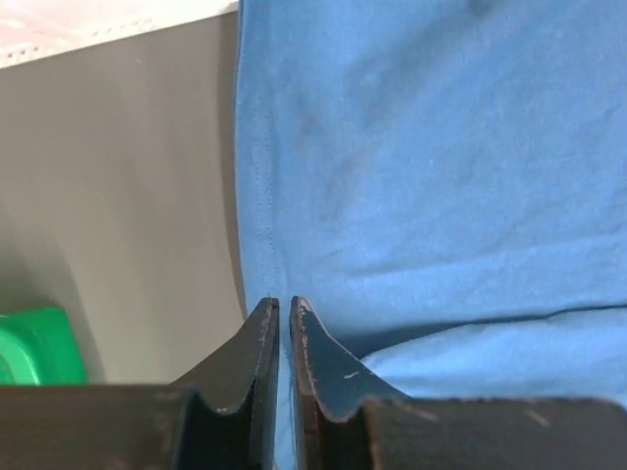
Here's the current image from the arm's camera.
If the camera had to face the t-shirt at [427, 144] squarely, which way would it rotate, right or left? right
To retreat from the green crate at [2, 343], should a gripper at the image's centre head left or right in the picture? right
